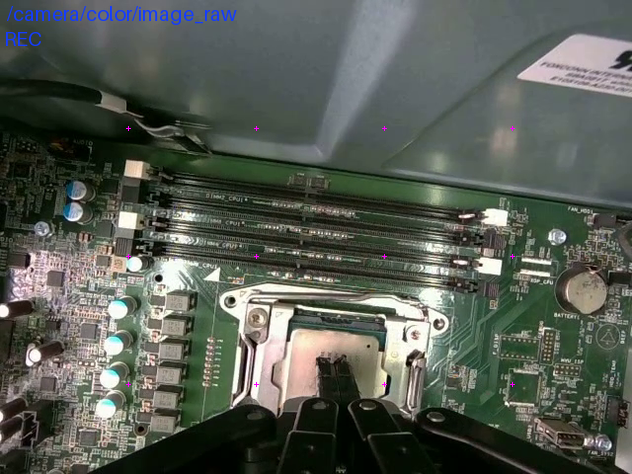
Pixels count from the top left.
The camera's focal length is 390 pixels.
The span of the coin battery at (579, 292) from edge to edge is 2.3 cm.
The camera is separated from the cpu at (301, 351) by 16.9 cm.
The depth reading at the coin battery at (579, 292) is 18.0 cm.
